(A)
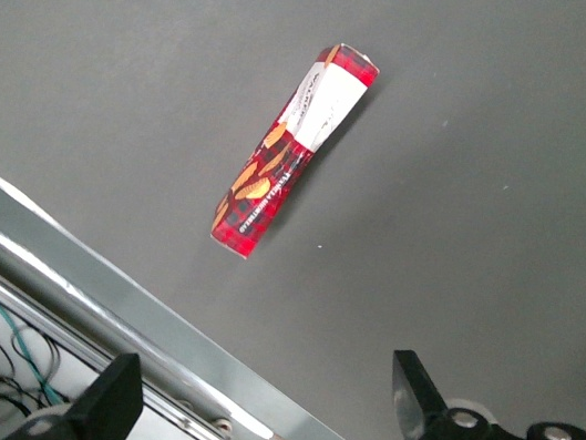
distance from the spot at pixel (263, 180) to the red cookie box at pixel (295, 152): 4.1cm
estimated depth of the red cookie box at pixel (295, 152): 38.1cm
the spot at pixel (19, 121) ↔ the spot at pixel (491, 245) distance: 57.8cm
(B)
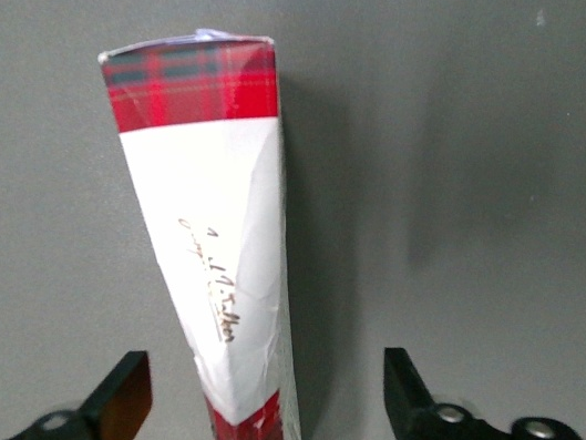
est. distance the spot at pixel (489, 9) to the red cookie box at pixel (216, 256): 17.8cm
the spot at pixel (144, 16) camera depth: 19.3cm
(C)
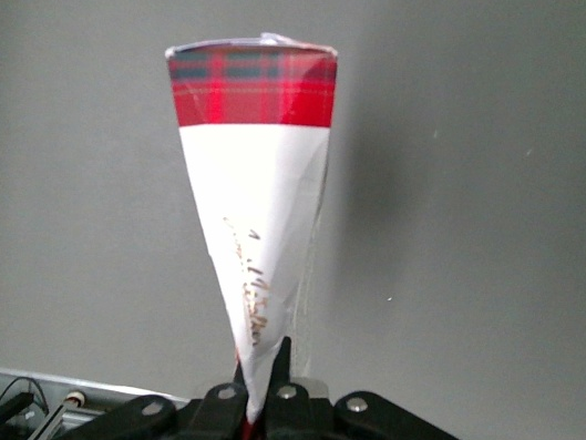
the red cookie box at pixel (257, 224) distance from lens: 12.5cm
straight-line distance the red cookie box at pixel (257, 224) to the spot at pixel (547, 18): 49.1cm
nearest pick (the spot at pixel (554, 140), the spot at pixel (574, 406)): the spot at pixel (554, 140)
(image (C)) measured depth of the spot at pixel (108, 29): 44.8cm
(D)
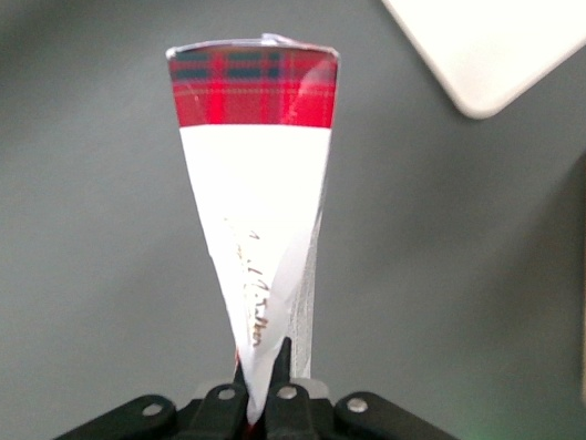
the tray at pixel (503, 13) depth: 46.0cm
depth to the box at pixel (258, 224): 12.6cm
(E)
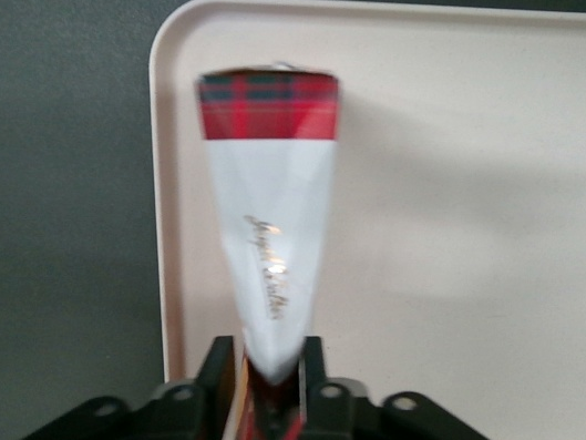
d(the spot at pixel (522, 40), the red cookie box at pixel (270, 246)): 17.3cm
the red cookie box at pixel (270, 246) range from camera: 13.1cm
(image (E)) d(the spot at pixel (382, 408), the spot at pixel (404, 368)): 16.0cm
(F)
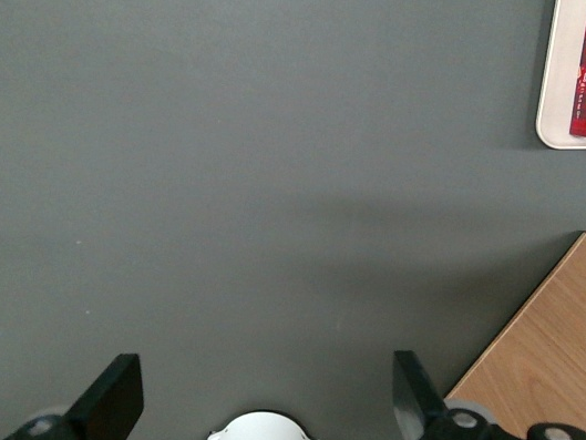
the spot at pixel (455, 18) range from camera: 49.5cm
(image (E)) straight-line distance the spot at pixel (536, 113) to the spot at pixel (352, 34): 10.3cm
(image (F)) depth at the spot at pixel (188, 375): 67.1cm
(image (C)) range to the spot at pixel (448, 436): 9.7cm
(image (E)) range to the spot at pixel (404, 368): 25.9cm
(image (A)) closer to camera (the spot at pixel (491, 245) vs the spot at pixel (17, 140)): the spot at pixel (17, 140)
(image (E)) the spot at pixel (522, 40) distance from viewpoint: 20.9cm
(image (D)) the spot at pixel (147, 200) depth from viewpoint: 52.2cm
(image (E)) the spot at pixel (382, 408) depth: 11.1cm
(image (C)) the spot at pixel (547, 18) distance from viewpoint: 45.9cm
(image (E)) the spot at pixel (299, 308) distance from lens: 13.5cm
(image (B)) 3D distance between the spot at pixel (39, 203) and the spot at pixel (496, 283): 24.0cm
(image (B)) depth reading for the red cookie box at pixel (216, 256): 9.9cm
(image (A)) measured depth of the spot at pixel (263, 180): 39.9cm
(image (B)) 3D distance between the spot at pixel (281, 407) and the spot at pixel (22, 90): 18.6cm
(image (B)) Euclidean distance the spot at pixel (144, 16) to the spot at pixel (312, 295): 15.7cm
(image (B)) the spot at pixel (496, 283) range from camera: 22.8cm
